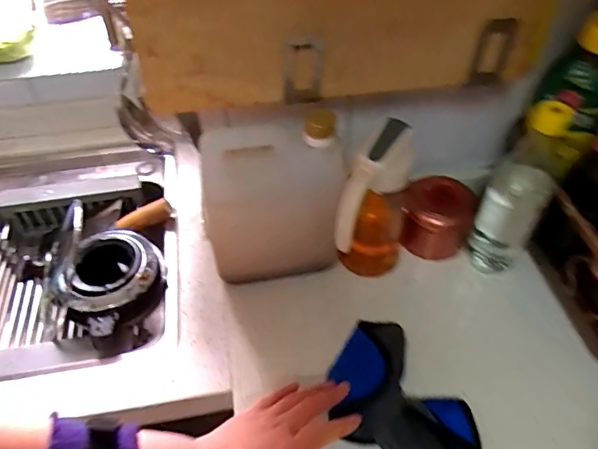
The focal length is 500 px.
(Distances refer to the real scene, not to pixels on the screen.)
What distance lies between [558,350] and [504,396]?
0.095 meters

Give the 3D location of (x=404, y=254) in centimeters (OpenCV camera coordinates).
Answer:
(14.3, 4.1, 67.7)

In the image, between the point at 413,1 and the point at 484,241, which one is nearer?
the point at 413,1

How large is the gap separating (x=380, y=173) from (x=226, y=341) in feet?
0.890

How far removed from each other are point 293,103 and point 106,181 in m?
0.436

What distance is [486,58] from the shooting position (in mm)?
533

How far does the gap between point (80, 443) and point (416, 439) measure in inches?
12.75

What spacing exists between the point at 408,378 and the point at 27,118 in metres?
0.755

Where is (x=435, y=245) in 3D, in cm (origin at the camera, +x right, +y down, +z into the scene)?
(18.2, 2.7, 66.8)

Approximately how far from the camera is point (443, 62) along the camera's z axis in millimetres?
556

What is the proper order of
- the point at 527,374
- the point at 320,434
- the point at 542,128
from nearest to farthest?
the point at 320,434 < the point at 542,128 < the point at 527,374

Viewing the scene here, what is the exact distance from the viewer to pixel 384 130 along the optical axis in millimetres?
540

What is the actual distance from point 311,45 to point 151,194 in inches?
17.31

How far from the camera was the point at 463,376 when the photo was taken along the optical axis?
0.583 meters

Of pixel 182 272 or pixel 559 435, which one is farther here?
pixel 182 272

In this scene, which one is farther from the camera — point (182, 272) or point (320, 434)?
point (182, 272)

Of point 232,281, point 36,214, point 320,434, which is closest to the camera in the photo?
point 320,434

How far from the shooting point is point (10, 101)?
2.741 feet

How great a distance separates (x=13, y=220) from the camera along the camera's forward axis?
84.0cm

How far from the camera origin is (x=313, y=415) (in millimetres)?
463

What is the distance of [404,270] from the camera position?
0.672 m

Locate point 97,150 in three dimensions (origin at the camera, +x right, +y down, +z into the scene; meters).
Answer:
(-0.356, -0.131, 0.883)

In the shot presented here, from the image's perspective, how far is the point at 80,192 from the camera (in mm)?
819
